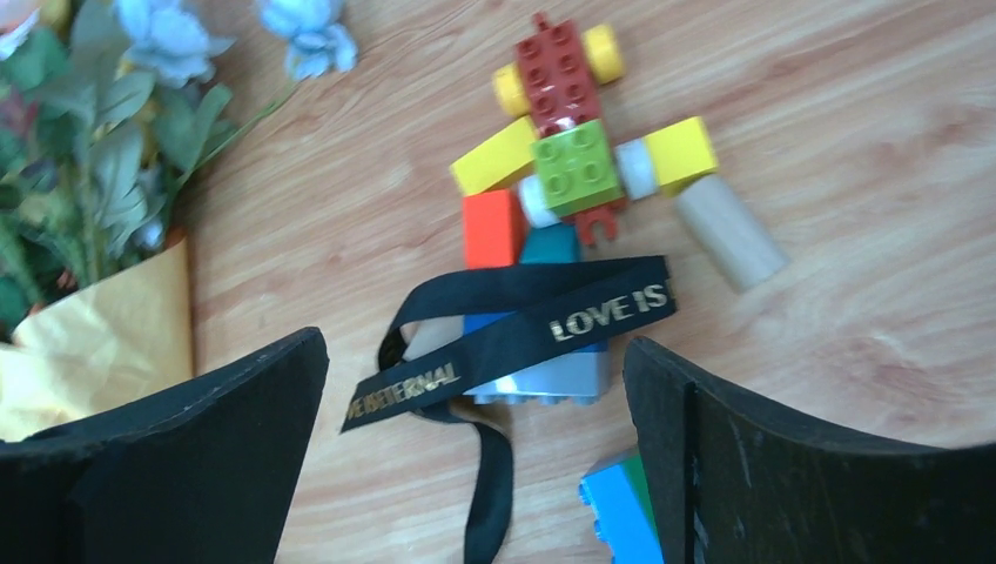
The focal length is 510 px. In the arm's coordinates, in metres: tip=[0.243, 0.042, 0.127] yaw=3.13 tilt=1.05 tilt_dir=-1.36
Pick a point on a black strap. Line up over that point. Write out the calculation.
Black strap: at (583, 302)
Going straight down, the gripper lands at: (549, 342)
Offset right in the image ≈ 0.015 m
Offset up in the image ≈ 0.017 m
Image right, in the arm's axes = (cos(yaw), sin(yaw)) = (cos(3.13), sin(3.13)) = (-1.000, 0.012)
Image up, in the arm's axes = (-sin(yaw), cos(yaw)) = (-0.012, -1.000)
Move = offset right × image right + offset up × image up = 0.015 × (-1.000, 0.012) + 0.017 × (-0.012, -1.000) = (-0.015, -0.017) m
Goal = tip + move = (0.243, 0.042) + (-0.015, -0.017) = (0.228, 0.025) m
Distance to move = √((-0.015)² + (-0.017)²) = 0.023 m
Lined up before moving (within 0.02 m)? 0.023 ≥ 0.02, so no
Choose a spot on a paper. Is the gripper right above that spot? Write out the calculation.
Paper: at (101, 351)
Going straight down, the gripper lands at: (549, 342)
Offset right in the image ≈ -0.276 m
Offset up in the image ≈ -0.002 m
Image right, in the arm's axes = (cos(yaw), sin(yaw)) = (cos(3.13), sin(3.13)) = (-1.000, 0.012)
Image up, in the arm's axes = (-sin(yaw), cos(yaw)) = (-0.012, -1.000)
Move = offset right × image right + offset up × image up = -0.276 × (-1.000, 0.012) + (-0.002) × (-0.012, -1.000) = (0.276, -0.001) m
Goal = tip + move = (0.243, 0.042) + (0.276, -0.001) = (0.519, 0.041) m
Distance to move = √(0.276² + (-0.001)²) = 0.276 m
Lined up (within 0.02 m)? 0.276 ≥ 0.02, so no
